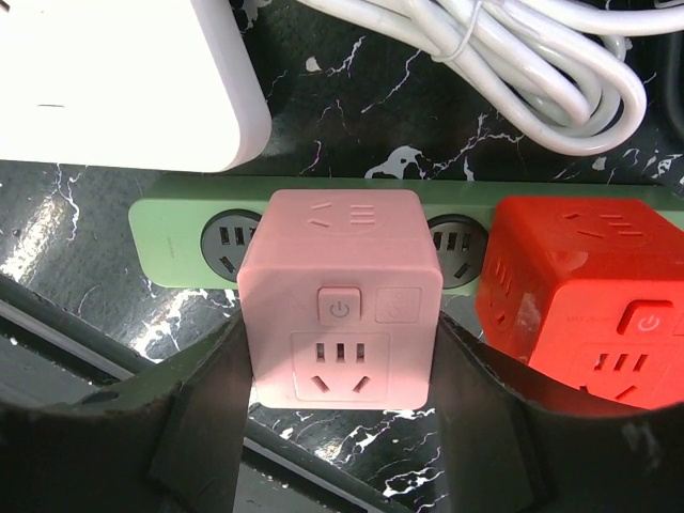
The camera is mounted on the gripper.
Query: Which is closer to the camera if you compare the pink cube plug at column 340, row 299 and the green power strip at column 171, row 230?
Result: The pink cube plug
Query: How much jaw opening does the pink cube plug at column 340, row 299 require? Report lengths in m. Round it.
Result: 0.06 m
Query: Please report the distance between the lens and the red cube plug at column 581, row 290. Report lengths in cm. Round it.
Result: 12 cm
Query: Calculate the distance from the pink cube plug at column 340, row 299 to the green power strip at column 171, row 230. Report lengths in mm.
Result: 98 mm
